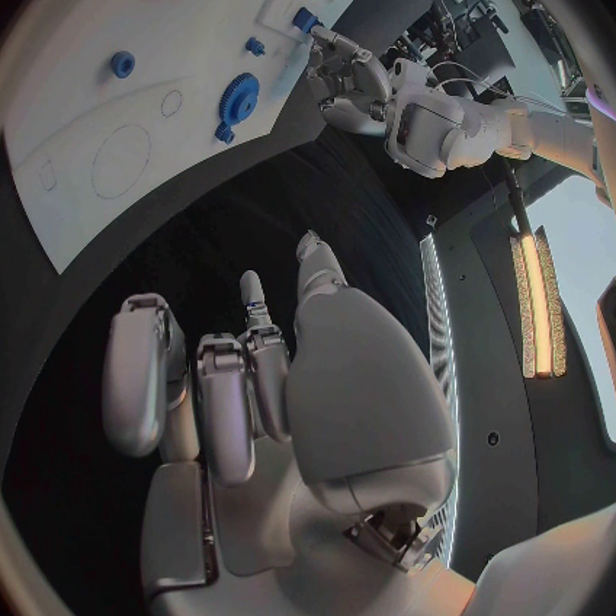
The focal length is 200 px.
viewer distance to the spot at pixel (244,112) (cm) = 19.5
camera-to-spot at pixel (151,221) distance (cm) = 21.3
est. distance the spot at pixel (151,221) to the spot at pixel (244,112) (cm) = 17.2
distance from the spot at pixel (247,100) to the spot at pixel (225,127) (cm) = 4.1
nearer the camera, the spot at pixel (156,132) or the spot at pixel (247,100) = spot at pixel (156,132)
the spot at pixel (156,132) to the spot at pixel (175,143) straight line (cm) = 3.4
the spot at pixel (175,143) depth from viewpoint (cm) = 15.7
